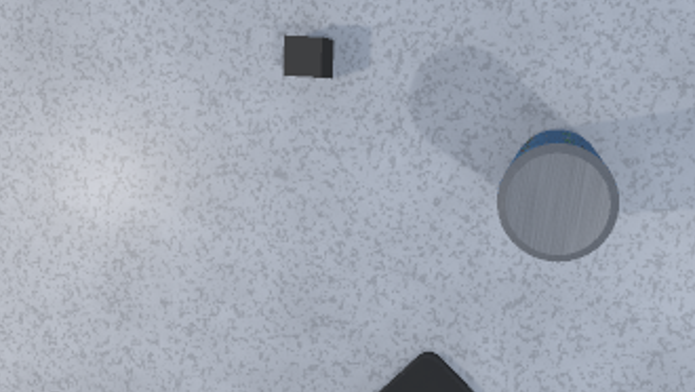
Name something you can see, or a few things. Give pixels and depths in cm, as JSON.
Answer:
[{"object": "can", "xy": [557, 197], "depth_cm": 31.2}, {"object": "cube", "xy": [308, 55], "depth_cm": 44.8}]

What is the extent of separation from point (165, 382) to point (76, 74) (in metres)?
0.224

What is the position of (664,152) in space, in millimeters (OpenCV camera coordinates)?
(189, -26, 421)

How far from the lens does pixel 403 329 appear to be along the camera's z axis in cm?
48.1

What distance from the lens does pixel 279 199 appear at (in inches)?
19.38

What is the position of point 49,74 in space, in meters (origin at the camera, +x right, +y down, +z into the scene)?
(-0.205, -0.084, 0.526)

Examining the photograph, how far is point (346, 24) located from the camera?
1.520ft

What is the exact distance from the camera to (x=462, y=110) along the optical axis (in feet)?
1.478

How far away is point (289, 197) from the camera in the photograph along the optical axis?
0.490 meters

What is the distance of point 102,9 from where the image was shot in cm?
50.8

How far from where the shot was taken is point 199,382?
20.78 inches

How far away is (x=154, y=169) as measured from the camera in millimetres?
514
